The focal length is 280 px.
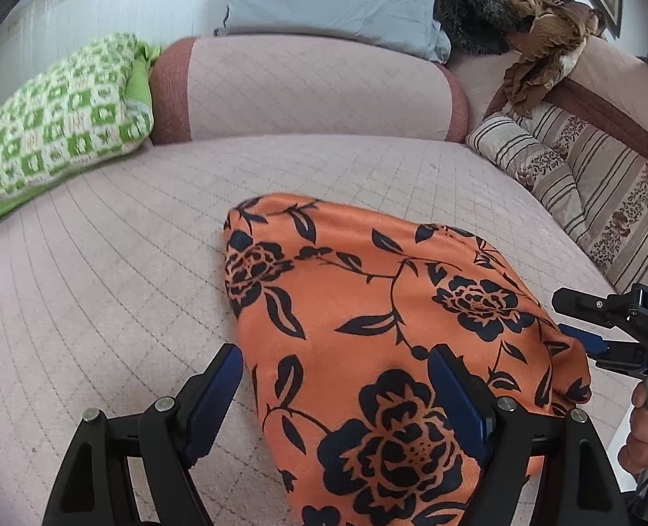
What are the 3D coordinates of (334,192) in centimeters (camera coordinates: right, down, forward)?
(1.3, -9.2, 35.7)

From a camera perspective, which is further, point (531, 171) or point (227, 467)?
point (531, 171)

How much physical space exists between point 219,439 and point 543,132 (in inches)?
34.71

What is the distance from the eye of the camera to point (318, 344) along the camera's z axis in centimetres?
14.2

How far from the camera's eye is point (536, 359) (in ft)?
0.459

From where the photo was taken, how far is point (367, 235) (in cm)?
22.1

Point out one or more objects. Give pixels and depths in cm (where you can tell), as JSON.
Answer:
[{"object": "green checked pillow", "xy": [57, 128]}, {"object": "pink quilted seat", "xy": [107, 288], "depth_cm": 20.4}, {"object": "pink bolster", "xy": [307, 87], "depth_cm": 48.4}, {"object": "striped floral cushion", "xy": [598, 187]}, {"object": "grey pillow", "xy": [334, 1]}]

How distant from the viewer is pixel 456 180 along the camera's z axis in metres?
0.449

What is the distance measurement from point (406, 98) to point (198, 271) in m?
0.595

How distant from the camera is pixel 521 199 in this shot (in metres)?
0.466

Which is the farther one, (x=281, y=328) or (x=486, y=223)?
(x=486, y=223)

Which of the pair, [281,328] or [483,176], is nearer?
[281,328]

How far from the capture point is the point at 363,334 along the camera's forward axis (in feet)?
0.482

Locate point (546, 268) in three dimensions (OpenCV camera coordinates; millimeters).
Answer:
(328, 5, 317)

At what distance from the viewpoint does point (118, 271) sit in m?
0.220

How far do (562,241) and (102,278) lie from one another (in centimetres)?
69.6

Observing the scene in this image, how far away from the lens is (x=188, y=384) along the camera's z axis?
80 millimetres

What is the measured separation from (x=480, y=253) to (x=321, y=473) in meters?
0.213
